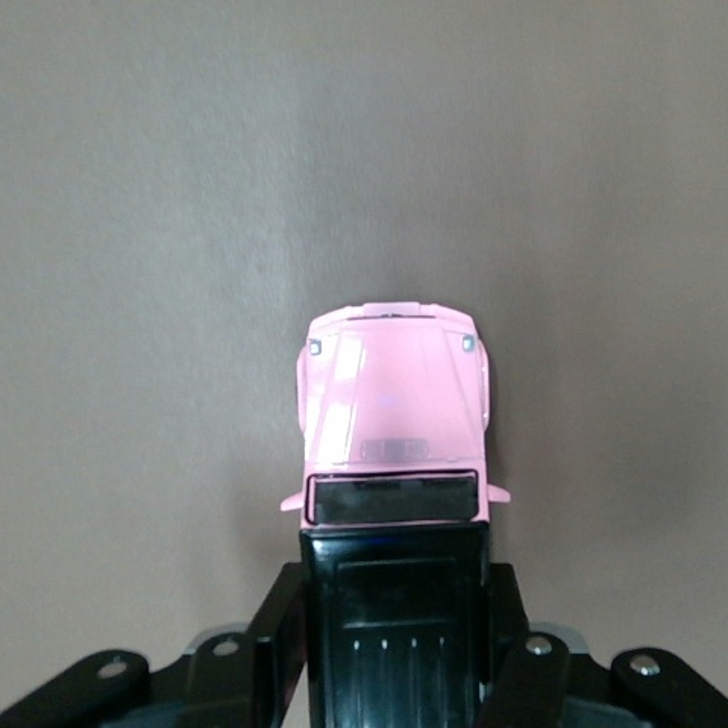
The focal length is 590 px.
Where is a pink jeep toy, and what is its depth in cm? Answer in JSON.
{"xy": [393, 378], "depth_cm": 14.4}
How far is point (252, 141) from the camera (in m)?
0.17
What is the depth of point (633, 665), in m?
0.11
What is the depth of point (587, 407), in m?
0.18
